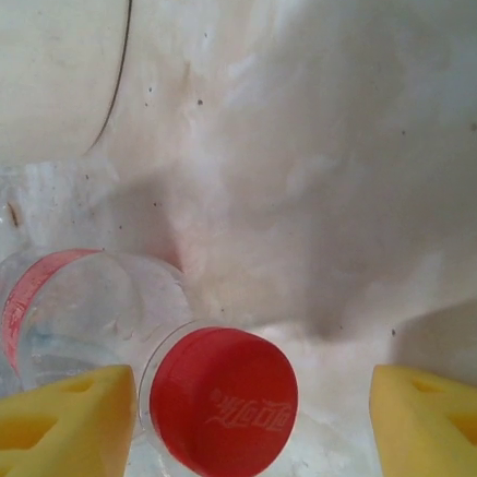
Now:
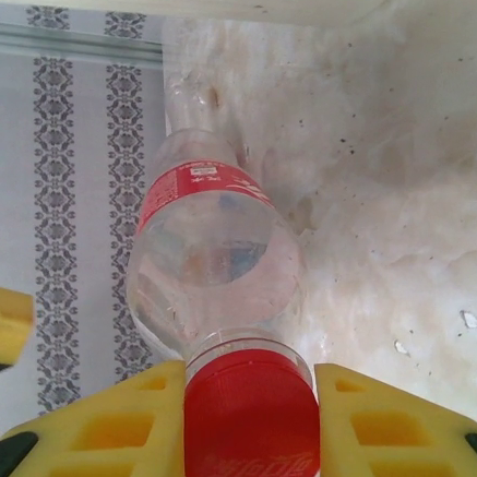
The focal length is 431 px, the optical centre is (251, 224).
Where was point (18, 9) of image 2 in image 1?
out of view
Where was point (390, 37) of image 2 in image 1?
[109, 174]
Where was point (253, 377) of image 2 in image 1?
moved
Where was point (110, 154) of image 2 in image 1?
out of view
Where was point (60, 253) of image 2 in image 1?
out of view
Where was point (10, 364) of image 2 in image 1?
out of view
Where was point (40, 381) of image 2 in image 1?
out of view
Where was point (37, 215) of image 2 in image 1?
out of view
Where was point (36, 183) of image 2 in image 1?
out of view
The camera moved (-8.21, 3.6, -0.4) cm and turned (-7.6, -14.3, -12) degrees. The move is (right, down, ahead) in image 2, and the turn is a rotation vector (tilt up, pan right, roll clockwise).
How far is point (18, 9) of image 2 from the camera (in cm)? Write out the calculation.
Match in image 1: out of view, so can't triangulate
Depth by eye ≈ 73.8 cm
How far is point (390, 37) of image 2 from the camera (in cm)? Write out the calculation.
Match in image 1: (109, 174)
Lens distortion: small
Corrected for the turn = (109, 174) rotated by (7.6, 14.3, 12) degrees = (237, 101)
Parallax in x = 237 - 390 = -153 px
Pixels from centre = 237 - 251 = -14 px
Depth = (focal length × move right - pixels from centre × move ahead) / parallax = (431 × (-8.21) - (-14) × (-0.4)) / (-153) = (-3538.51 - 5.6) / (-153) = -3544.11 / (-153) = 23.2 cm
